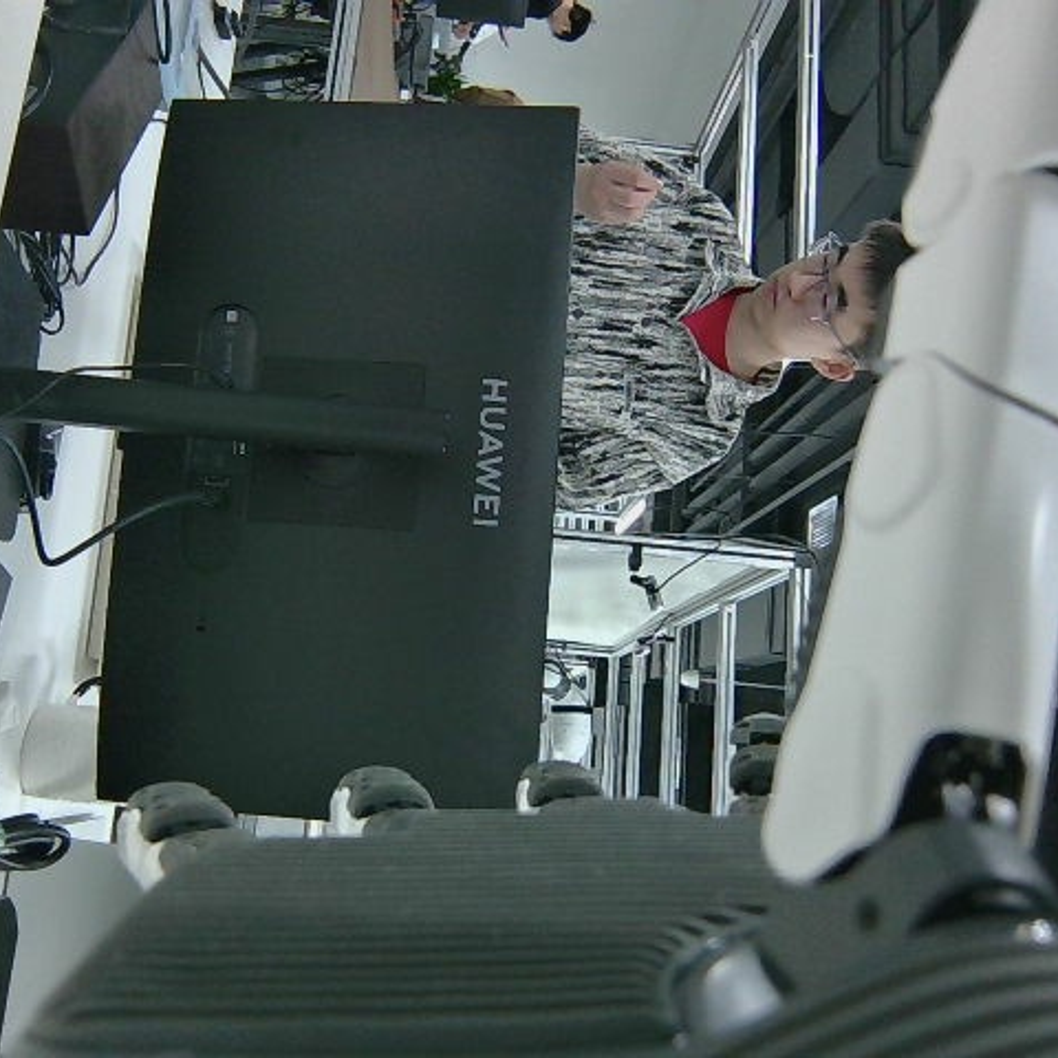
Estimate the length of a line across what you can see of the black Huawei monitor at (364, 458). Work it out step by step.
Real span ≈ 31.3 cm
Edges: (123, 442), (554, 471)
Span in pixels = √((554 - 123)² + (471 - 442)²) = 432 px
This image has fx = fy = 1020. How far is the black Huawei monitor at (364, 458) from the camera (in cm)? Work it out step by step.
Distance from the camera = focal length · real span / span in pixels = 1020 · 31.3 / 432 = 73.9 cm
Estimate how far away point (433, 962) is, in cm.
8.5
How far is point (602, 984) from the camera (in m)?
0.082
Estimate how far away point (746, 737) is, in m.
0.188
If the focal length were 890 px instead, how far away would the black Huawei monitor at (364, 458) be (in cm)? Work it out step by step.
Distance from the camera = focal length · real span / span in pixels = 890 · 31.3 / 432 = 64.5 cm
